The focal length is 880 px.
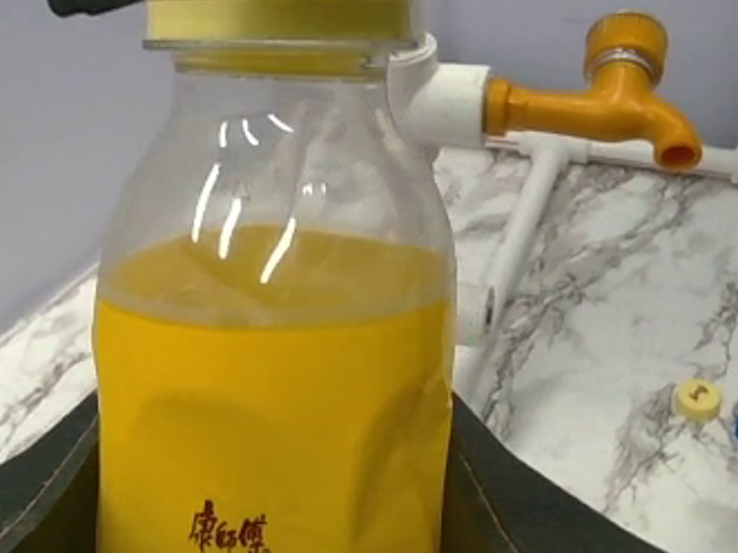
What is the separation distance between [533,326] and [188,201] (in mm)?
638

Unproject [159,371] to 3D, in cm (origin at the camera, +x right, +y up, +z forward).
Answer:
(-2.2, -1.0, 9.2)

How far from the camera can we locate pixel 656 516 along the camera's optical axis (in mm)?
579

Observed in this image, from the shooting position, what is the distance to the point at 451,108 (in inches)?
16.18

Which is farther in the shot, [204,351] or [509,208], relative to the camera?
[509,208]

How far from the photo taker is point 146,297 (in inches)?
3.70

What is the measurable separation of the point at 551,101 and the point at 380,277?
0.333 m

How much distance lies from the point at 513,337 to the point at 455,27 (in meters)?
0.456

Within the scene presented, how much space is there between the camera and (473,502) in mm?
94

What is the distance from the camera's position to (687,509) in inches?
22.83

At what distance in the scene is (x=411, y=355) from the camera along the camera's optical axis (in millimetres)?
99

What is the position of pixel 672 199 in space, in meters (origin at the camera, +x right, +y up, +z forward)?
(0.276, 0.070, 0.813)

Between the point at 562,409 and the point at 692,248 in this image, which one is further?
the point at 692,248

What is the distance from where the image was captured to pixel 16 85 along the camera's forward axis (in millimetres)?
713

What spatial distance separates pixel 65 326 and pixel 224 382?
0.729 m

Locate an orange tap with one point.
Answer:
(629,101)

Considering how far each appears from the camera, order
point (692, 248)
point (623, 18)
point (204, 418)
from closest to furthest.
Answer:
point (204, 418), point (623, 18), point (692, 248)

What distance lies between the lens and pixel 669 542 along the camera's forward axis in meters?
0.564
